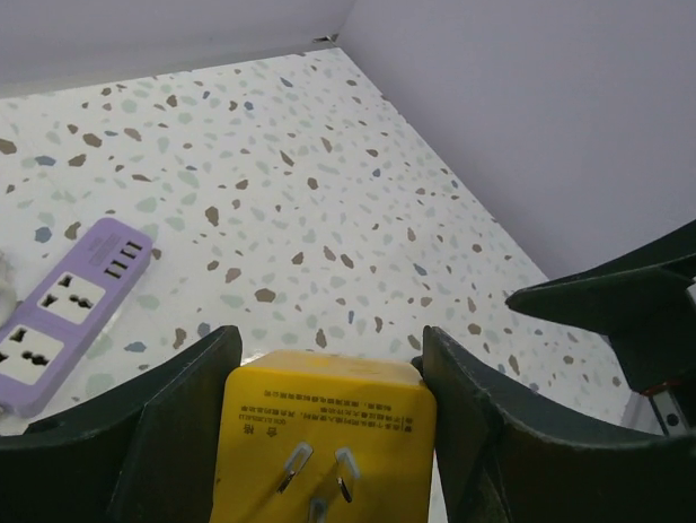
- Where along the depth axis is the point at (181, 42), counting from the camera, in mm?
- The point at (181, 42) sits about 556 mm away.
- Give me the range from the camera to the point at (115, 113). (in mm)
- The point at (115, 113) sits about 470 mm away.
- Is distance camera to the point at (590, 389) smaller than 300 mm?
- No
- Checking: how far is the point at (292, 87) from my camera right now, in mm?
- Approximately 629 mm.
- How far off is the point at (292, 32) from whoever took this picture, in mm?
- It's about 685 mm away.
